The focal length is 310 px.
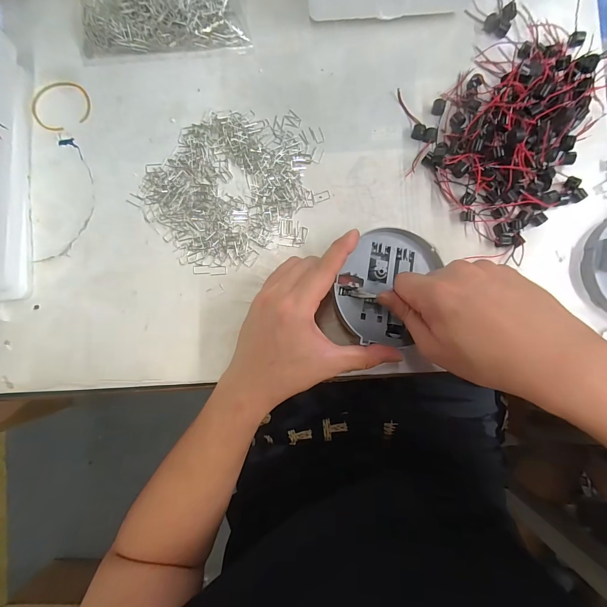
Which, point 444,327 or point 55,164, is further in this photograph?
point 55,164

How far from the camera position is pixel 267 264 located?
30.8cm

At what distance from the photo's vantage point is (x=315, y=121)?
1.026 feet

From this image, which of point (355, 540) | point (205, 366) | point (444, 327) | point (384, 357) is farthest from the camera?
point (355, 540)

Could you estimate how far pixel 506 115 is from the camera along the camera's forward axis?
284mm

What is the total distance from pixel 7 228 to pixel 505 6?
51.7cm

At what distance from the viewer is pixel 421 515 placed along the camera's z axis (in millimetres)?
348

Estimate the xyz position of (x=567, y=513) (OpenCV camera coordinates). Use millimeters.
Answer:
(452, 360, 539)

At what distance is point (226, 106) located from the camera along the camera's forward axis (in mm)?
316

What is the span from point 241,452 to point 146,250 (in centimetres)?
21.0

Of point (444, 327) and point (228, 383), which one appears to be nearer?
point (444, 327)

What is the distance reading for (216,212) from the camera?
30.7cm

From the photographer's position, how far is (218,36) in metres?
0.313

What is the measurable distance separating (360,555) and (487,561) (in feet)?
0.408

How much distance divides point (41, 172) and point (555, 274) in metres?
0.512

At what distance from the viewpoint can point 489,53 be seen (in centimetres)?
30.5

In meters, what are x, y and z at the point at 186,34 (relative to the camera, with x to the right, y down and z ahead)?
(-0.115, -0.263, 0.308)

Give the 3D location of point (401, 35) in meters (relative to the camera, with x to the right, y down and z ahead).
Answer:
(0.098, -0.267, 0.314)

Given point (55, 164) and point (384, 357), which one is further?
point (55, 164)

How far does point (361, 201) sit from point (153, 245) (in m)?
0.208

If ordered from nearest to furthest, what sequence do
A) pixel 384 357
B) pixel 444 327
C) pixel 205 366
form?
1. pixel 444 327
2. pixel 384 357
3. pixel 205 366

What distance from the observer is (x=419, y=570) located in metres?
0.325

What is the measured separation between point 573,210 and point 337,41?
0.923 feet
